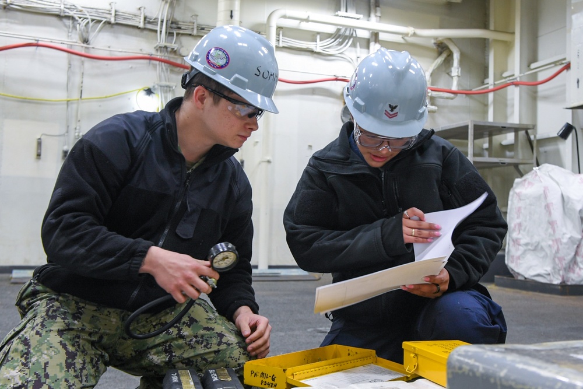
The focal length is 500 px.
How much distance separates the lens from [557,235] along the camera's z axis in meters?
4.41

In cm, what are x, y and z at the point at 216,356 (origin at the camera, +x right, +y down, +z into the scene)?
(-21, 44, 138)

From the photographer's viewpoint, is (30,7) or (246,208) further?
(30,7)

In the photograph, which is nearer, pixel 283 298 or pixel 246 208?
pixel 246 208

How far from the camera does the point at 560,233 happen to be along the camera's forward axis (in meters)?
4.41

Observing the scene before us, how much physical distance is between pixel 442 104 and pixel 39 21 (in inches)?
184

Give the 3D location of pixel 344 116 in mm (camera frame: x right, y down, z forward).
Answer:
(641, -938, 6031)

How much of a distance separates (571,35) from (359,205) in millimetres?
4171

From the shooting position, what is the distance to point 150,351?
4.41 feet

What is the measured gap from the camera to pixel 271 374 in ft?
3.68

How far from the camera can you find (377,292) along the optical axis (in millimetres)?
1304

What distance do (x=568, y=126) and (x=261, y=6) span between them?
11.7 feet

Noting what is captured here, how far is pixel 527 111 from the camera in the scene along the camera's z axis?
5.89 metres

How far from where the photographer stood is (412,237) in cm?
133

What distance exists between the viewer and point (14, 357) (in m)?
1.12

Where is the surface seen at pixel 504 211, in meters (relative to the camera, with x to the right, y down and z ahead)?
(2.65, 0.22, 6.25)

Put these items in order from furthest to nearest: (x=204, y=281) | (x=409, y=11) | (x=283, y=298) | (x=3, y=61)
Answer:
(x=409, y=11) > (x=3, y=61) > (x=283, y=298) > (x=204, y=281)

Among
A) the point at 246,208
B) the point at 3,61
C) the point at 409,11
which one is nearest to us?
the point at 246,208

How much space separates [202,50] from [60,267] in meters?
0.70

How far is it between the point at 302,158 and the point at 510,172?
2.65m

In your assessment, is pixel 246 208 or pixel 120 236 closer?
pixel 120 236

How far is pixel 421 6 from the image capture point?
6316 millimetres

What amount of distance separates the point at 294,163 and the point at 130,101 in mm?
1904
